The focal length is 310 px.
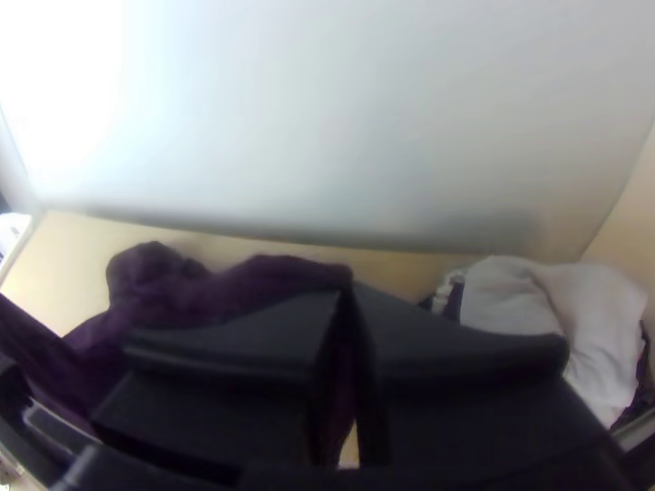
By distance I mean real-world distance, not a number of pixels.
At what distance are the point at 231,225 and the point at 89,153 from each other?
0.421 metres

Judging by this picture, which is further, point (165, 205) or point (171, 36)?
point (165, 205)

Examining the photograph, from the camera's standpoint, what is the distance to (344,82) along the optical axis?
0.419 metres

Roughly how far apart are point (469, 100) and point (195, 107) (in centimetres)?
46.0

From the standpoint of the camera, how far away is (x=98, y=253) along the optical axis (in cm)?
53.8

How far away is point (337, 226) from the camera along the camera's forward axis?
25.63 inches

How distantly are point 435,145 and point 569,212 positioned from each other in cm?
39.6

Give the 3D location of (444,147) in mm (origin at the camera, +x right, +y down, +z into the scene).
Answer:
(197, -163, 484)

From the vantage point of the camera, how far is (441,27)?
0.336 metres

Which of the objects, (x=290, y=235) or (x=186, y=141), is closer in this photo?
(x=186, y=141)

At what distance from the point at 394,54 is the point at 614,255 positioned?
2.581 feet

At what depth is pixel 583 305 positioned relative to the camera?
0.833ft

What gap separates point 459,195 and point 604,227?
0.471m

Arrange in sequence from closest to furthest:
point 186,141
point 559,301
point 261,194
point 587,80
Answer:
point 559,301 < point 587,80 < point 186,141 < point 261,194

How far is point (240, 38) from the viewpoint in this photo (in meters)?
0.376

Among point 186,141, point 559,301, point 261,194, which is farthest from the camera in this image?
point 261,194

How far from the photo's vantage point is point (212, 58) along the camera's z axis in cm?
40.1

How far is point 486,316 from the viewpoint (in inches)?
11.87

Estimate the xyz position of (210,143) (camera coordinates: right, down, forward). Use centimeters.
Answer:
(-21.8, -18.2, 52.4)

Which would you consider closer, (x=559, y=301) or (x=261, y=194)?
(x=559, y=301)

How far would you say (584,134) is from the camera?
0.411m

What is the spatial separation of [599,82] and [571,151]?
0.153 metres

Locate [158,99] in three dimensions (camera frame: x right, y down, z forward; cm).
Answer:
(-31.3, -25.3, 46.2)
